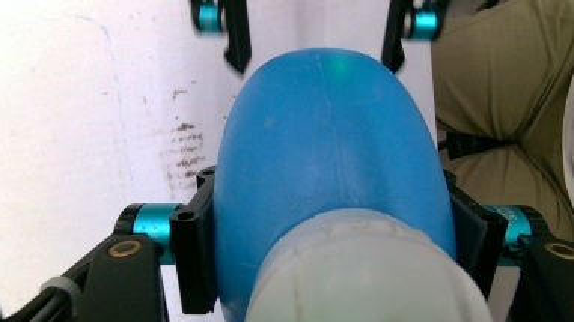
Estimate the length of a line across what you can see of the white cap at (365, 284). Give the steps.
Actual span ≈ 4.0 cm
Endpoints: (255, 284), (473, 284)
Span in the image = 473 - 255 = 218 px
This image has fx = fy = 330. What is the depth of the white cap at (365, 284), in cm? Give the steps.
Depth = focal length · actual span / span in the image = 330 · 4.0 / 218 = 6.1 cm
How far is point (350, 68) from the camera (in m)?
0.095
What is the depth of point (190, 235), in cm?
8.2
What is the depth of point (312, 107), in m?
0.087
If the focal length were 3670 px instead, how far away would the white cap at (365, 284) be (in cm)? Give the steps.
Depth = focal length · actual span / span in the image = 3670 · 4.0 / 218 = 67.3 cm
